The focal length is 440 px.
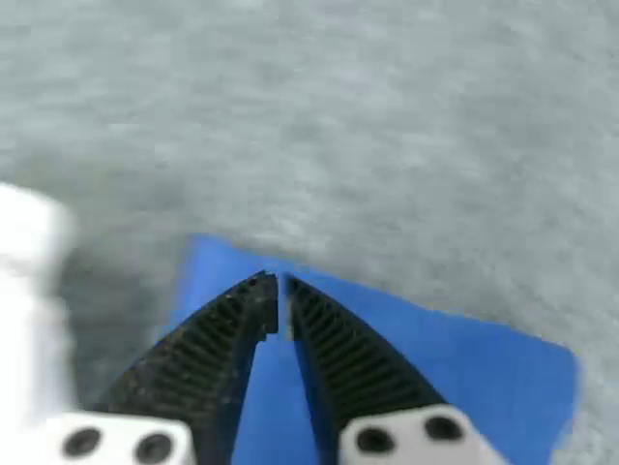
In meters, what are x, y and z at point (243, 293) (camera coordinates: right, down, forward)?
(-0.018, 0.019, 0.126)

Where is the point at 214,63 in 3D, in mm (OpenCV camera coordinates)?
(-37, -67, 179)

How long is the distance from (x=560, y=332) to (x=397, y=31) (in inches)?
6.72

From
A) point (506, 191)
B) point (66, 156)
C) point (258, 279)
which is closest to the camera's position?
point (258, 279)

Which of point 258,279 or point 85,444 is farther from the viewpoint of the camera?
point 258,279

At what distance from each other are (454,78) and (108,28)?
14.8cm

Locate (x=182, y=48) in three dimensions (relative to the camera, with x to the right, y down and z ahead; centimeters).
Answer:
(-4.9, -7.1, 17.6)

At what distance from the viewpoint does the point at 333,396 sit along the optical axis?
0.288ft

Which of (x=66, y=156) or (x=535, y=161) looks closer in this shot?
(x=66, y=156)

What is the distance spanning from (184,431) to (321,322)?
0.05m

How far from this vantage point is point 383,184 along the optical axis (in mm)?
198

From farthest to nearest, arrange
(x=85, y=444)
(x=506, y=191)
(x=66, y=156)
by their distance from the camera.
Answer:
(x=506, y=191) → (x=66, y=156) → (x=85, y=444)

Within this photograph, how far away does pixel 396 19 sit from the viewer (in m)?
0.19

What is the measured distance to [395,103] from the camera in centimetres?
19.6

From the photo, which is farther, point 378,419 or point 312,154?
point 312,154

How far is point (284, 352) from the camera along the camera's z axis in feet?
0.57

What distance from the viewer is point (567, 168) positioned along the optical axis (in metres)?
0.22

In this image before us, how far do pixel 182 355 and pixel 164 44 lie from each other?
0.13 m

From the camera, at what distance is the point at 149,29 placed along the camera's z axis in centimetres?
17.3

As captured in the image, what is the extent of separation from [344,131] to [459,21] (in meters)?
0.07

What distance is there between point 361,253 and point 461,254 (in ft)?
0.17

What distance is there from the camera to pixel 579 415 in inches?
9.25

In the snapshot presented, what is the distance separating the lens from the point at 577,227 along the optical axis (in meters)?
0.23
